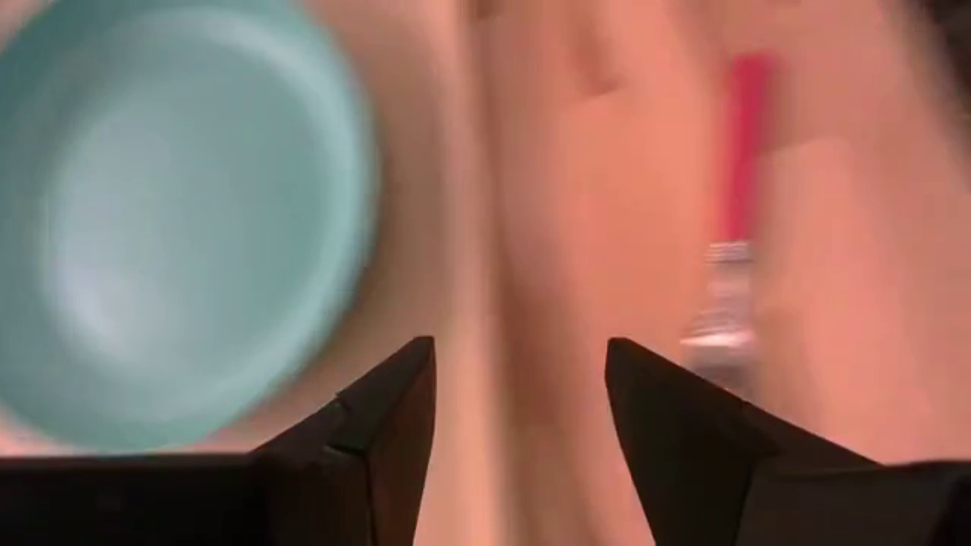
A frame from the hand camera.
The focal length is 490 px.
Q: Tell me whether the fork seen at 733,228 is left or right of the end effector.
A) left
B) right
A: B)
Q: Need depth of the fork seen at 733,228 from the camera.
A) 4.4 in
B) 18.9 in
C) 9.1 in
A: C)
